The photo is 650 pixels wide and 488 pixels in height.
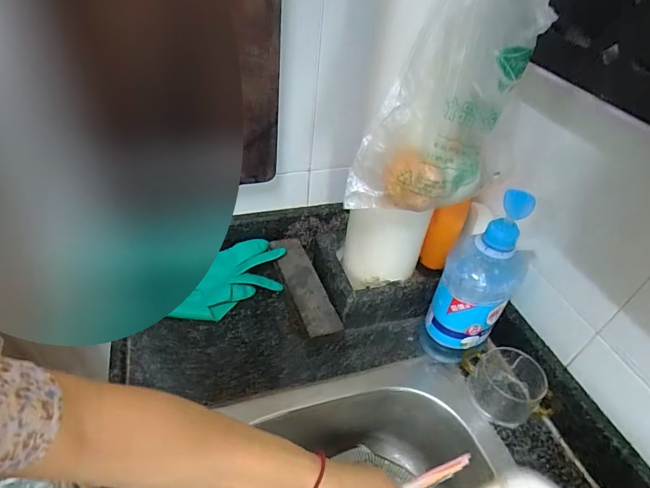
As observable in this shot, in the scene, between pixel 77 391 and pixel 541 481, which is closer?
pixel 77 391

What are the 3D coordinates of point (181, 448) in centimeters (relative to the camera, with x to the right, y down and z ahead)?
(-11.5, 16.4, 31.3)

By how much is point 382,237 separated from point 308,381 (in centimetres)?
21.2

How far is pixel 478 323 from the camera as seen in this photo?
496mm

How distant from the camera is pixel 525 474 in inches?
14.27

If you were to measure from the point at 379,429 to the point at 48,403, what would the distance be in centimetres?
44.8

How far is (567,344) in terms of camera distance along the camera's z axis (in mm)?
493

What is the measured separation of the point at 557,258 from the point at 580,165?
112 mm

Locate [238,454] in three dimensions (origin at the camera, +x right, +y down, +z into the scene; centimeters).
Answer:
(-7.1, 17.4, 32.4)

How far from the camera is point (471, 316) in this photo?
1.599 ft

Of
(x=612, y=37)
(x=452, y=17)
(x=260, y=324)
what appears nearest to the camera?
(x=452, y=17)

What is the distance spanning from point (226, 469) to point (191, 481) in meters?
0.03

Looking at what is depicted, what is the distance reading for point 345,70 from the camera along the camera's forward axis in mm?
802

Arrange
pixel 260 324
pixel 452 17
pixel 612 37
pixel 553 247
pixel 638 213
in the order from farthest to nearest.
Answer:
pixel 260 324 → pixel 553 247 → pixel 638 213 → pixel 612 37 → pixel 452 17

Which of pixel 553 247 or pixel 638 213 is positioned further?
pixel 553 247

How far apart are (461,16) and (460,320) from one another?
32.7 centimetres

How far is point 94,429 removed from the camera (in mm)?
290

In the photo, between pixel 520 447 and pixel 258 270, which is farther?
pixel 258 270

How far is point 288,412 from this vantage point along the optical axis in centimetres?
49.6

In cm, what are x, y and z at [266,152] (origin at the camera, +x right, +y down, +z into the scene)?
(-8.2, -12.5, 56.1)

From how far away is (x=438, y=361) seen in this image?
0.56 metres

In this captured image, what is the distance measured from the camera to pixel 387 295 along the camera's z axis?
564 mm

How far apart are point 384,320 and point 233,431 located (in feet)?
1.06
